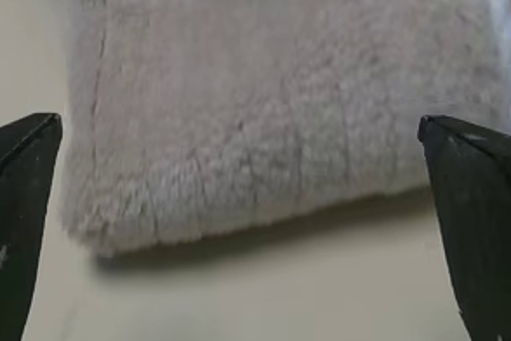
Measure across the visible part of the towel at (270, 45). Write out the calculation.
True size: about 12.8 cm
Edge pixels: (69, 79), (510, 6)
Size in pixels = sqrt((510 - 69)^2 + (79 - 6)^2) = 447 px
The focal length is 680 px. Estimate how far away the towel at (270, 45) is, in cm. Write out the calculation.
Depth = focal length * true size / size in pixels = 680 * 12.8 / 447 = 19.5 cm
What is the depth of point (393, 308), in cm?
18.2
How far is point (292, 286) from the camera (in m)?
0.186
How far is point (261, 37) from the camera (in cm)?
20.0
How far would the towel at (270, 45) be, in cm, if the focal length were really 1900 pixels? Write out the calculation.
Depth = focal length * true size / size in pixels = 1900 * 12.8 / 447 = 54.4 cm
